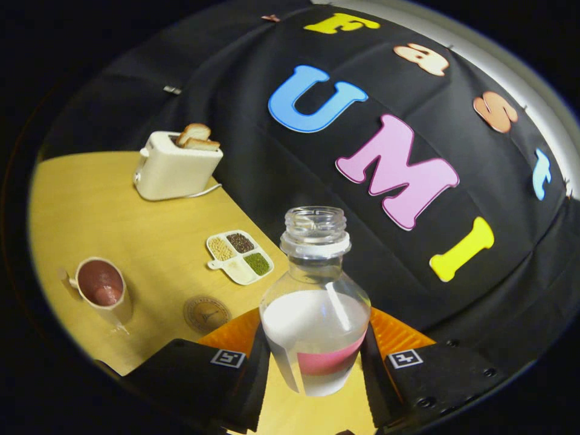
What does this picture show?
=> A gripper is holding an open clear plastic bottle above a yellowish tabletop with a toaster, a mug and a divided dish on it, in front of a black cloth with colorful letters.
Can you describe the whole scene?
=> In this fisheye view, a gripper with orange and black fingers holds a clear, uncapped bottle with a white ring around its neck. On the yellowish table are a cream toaster with bread in it, a reddish-brown mug, a round brown coaster and a white dish with compartments of small grains or beans. Behind them hangs a black cloth decorated with large colorful letters, including a blue U, a pink M and a yellow I.
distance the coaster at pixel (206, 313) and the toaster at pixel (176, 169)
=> About 36.4 cm apart.
